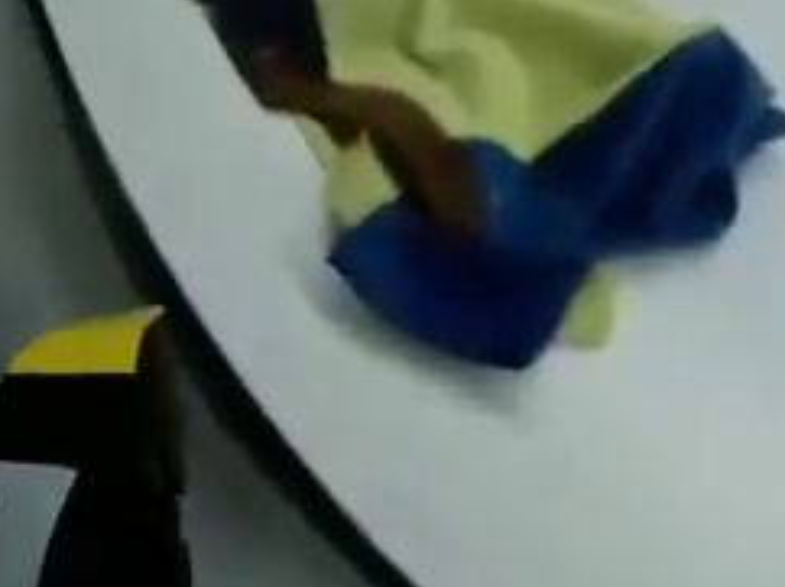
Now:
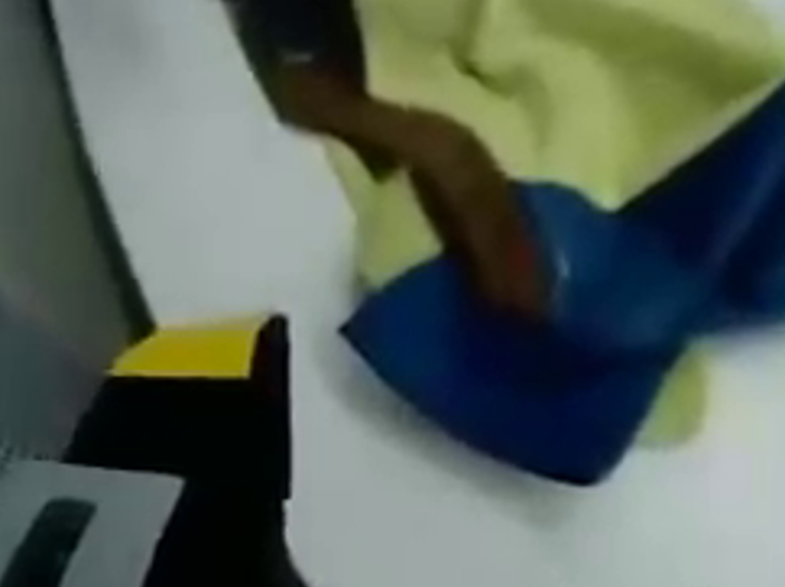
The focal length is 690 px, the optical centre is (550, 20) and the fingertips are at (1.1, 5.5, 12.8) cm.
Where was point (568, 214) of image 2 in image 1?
[495, 164]
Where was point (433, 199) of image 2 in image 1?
[390, 156]
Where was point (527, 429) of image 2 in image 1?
[471, 328]
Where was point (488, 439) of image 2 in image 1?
[442, 336]
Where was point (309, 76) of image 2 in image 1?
[278, 66]
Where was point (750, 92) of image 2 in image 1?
[630, 68]
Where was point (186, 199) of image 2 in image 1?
[187, 172]
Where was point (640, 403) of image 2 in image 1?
[558, 304]
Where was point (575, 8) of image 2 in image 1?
[495, 3]
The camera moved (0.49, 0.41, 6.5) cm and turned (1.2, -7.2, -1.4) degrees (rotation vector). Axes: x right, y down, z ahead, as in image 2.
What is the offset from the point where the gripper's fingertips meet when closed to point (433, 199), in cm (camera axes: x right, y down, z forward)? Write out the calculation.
In image 1: (390, 156)
Lens distortion: small
Without the rotation = (390, 156) rotated by (-1.2, 7.2, 1.4) degrees = (475, 165)
Shift in x = 475 − 433 = 42 px
Pixels from centre = 475 − 550 = -75 px
Depth = (focal length × move right − pixels from centre × move ahead) / shift = (690 × 0.49 − (-75) × 6.5) / 42 = (338.1 − (-487.5)) / 42 = 825.6 / 42 = 19.7 cm
Right of the camera ≈ -3.5 cm
Down from the camera ≈ 5.3 cm
Offset = (right, down, depth) − fingertips = (-3.5, 5.3, 19.7) − (1.1, 5.5, 12.8) = (-4.6, -0.2, 6.9) cm
Between the fingers? no
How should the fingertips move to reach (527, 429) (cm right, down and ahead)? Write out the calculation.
In image 1: (471, 328)
Lens distortion: too large to triangulate
Estimated depth ≈ 16.3 cm
Right of the camera ≈ -0.6 cm
Down from the camera ≈ 11.1 cm
Offset = (right, down, depth) − fingertips = (-0.6, 11.1, 16.3) − (1.1, 5.5, 12.8) = (-1.7, 5.6, 3.5) cm
Between the fingers? no
